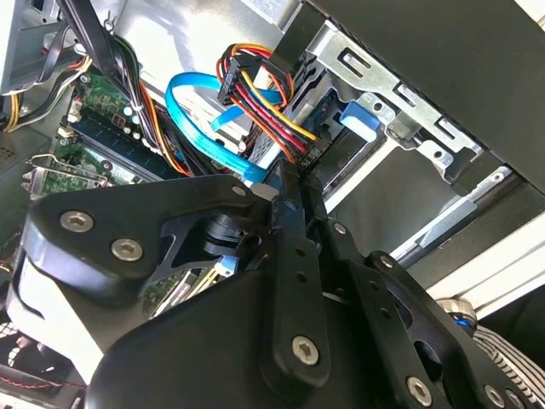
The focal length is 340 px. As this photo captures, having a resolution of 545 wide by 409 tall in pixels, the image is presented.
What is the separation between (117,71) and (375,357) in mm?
224

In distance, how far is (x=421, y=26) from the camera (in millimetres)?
108

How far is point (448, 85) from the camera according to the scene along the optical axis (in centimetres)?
11.7

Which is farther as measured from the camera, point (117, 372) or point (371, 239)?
point (371, 239)

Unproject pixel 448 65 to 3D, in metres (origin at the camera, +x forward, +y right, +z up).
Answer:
(0.113, 0.060, 0.046)

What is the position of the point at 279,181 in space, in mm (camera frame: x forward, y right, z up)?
(143, 4, 9)

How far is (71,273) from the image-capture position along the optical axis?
7.0 cm

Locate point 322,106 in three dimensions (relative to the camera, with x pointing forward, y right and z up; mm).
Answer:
(153, 23, 43)

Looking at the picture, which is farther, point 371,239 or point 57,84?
point 57,84

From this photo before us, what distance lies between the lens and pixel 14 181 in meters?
0.304

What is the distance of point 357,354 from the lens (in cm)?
8.0

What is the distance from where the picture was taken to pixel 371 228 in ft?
0.729

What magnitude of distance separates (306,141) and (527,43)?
8.5cm

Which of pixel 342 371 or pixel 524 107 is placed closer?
pixel 342 371

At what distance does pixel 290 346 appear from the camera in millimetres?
65

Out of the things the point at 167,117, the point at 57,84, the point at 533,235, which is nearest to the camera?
the point at 167,117

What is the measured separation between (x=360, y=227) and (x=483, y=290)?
273 millimetres

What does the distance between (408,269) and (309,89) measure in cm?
10.4

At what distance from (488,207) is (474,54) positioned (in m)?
0.068

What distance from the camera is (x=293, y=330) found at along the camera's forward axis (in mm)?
69

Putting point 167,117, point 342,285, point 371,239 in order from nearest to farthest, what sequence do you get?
point 342,285 < point 371,239 < point 167,117

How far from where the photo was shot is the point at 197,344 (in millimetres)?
65

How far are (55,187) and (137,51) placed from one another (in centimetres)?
17.4
